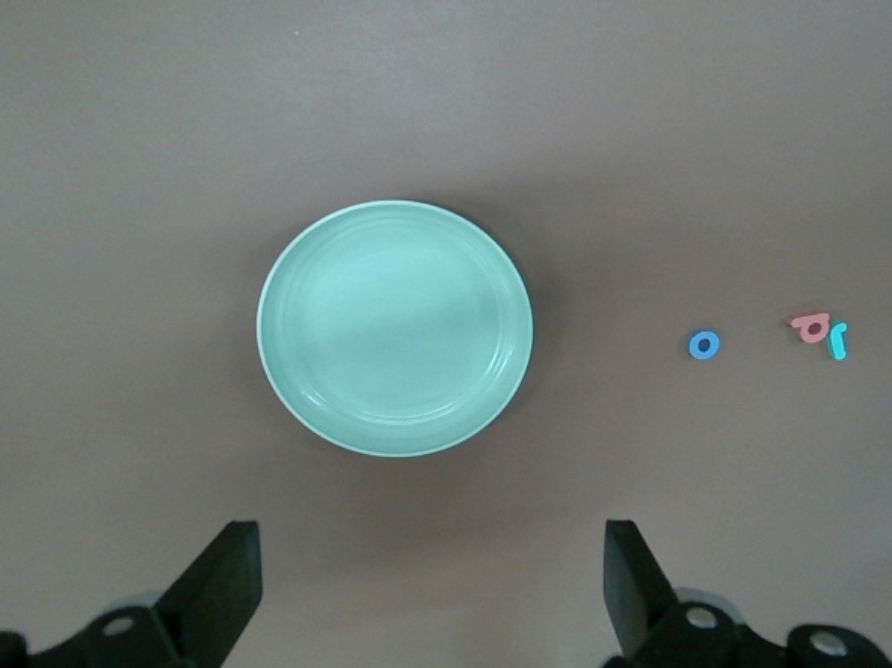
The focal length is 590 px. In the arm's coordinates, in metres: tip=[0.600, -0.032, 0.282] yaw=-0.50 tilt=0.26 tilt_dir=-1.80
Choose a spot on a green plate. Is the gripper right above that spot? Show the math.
Green plate: pixel (394, 329)
Where the gripper would land: (427, 270)
Offset right in the picture ≈ -0.027 m
Offset up in the picture ≈ -0.045 m
Picture right, in the arm's axes = (cos(yaw), sin(yaw)) = (cos(-0.50), sin(-0.50)) = (0.878, -0.479)
Picture up, in the arm's axes = (-sin(yaw), cos(yaw)) = (0.479, 0.878)
Move = offset right · picture right + offset up · picture up = -0.027 · (0.878, -0.479) + (-0.045) · (0.479, 0.878) = (-0.045, -0.027) m
Goal = tip + move = (0.600, -0.032) + (-0.045, -0.027) = (0.555, -0.059) m
Length of the move = √((-0.045)² + (-0.027)²) = 0.052 m
Lined up (within 0.02 m)? 0.052 ≥ 0.02, so no
